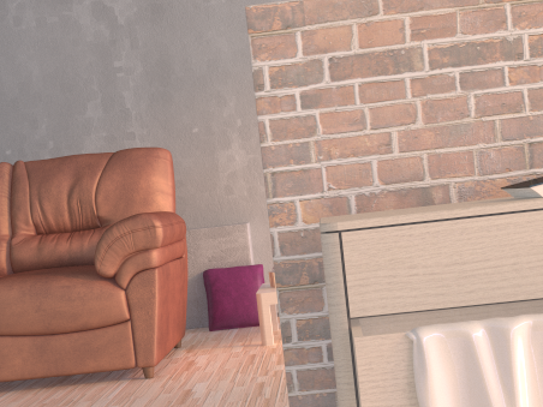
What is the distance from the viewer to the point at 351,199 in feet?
7.24

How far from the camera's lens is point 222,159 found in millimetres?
5884

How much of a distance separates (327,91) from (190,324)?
367 centimetres

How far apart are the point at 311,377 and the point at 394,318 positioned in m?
0.39

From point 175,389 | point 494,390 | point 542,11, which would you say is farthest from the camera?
point 175,389

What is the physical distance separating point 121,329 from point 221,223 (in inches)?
70.6

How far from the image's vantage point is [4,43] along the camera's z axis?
5934 mm

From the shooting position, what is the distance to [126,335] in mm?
4159

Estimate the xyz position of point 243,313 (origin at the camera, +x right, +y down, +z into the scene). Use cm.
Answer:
(-15, 57, 551)

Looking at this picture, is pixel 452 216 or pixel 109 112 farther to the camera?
pixel 109 112

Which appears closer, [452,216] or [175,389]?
[452,216]

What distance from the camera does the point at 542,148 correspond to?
2.19 metres

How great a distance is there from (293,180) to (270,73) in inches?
8.8

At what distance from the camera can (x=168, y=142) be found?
590cm

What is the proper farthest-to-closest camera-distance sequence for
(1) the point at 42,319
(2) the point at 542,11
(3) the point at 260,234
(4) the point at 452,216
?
1. (3) the point at 260,234
2. (1) the point at 42,319
3. (2) the point at 542,11
4. (4) the point at 452,216

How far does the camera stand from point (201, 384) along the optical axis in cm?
391

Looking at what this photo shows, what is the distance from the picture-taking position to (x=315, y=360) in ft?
7.26

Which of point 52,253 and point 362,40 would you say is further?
point 52,253

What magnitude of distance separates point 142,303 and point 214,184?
5.94ft

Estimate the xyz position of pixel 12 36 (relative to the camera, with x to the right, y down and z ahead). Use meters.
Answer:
(-1.43, -0.91, 5.93)

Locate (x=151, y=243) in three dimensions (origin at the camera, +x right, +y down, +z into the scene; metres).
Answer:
(-0.47, 0.16, 4.15)

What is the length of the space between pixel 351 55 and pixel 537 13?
38cm

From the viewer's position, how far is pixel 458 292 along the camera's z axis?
1744mm
